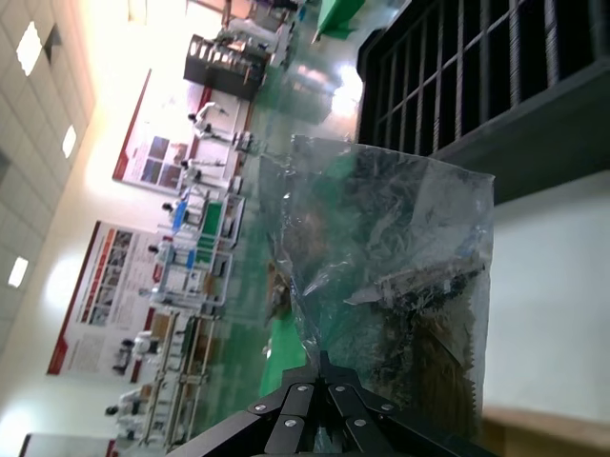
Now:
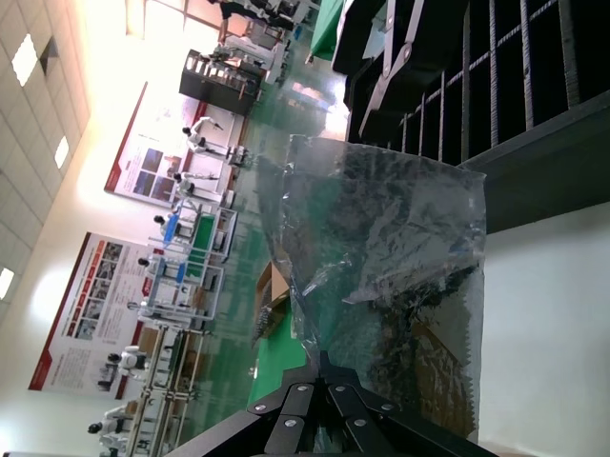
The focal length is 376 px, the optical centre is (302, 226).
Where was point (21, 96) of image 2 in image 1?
[27, 86]
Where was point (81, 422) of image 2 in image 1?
[98, 405]
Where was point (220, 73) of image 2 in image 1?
[224, 58]
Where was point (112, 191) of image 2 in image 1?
[120, 180]
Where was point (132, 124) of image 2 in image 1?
[137, 111]
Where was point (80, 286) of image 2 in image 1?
[92, 273]
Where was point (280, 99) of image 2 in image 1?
[286, 83]
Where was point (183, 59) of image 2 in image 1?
[186, 45]
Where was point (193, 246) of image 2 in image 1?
[202, 232]
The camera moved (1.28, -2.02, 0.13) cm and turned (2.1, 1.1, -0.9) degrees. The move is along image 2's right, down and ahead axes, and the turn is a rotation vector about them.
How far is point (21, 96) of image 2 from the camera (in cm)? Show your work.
Match in image 1: (27, 86)
Lens distortion: small
Corrected for the turn = (27, 86) rotated by (-2.1, -1.1, 0.9) degrees = (22, 95)
Shift in x = 22 - 21 = 1 px, too small to triangulate
Depth ≈ 502.7 cm
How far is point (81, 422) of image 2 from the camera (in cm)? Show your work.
Match in image 1: (98, 405)
Lens distortion: small
Corrected for the turn = (98, 405) rotated by (-2.1, -1.1, 0.9) degrees = (82, 421)
Shift in x = 82 - 81 = 1 px, too small to triangulate
Depth ≈ 634.3 cm
